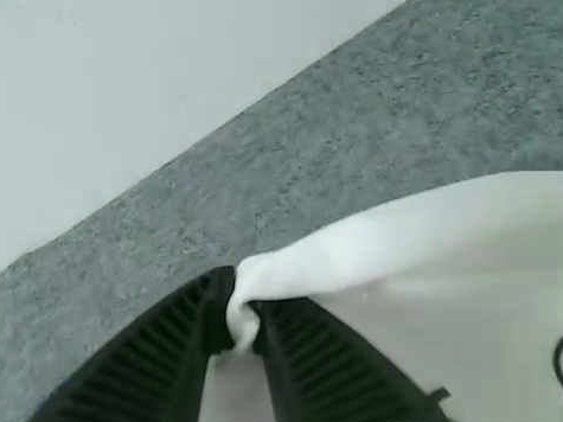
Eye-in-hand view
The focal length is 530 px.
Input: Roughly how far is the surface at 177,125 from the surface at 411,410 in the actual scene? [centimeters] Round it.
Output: roughly 33 centimeters
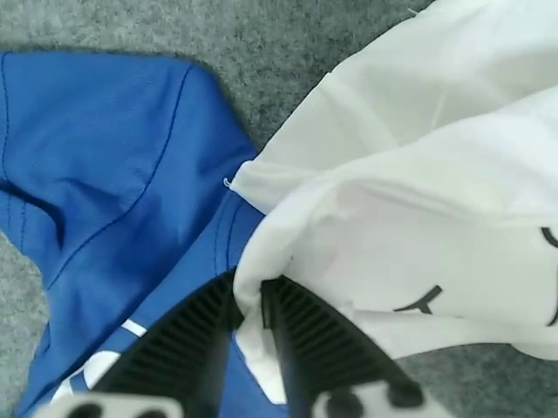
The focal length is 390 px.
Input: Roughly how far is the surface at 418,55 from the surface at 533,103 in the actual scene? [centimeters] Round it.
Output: roughly 4 centimeters
